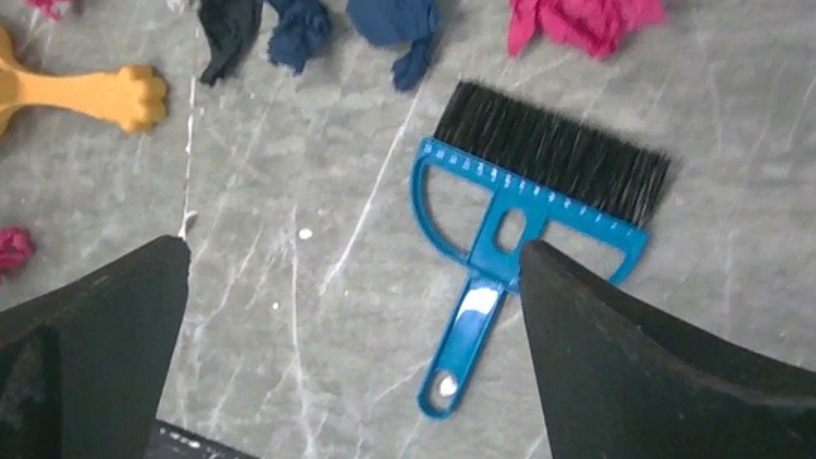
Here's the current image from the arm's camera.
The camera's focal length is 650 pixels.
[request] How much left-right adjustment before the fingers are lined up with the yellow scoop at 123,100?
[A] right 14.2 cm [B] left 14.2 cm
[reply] B
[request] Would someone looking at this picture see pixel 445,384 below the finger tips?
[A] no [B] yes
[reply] B
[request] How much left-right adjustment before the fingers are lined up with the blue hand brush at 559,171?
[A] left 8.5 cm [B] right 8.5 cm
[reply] B
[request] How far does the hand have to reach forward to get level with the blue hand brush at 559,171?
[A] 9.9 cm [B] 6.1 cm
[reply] A
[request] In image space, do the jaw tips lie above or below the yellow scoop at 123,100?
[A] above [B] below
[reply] B
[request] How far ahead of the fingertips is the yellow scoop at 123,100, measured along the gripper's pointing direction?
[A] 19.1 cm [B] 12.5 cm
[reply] A
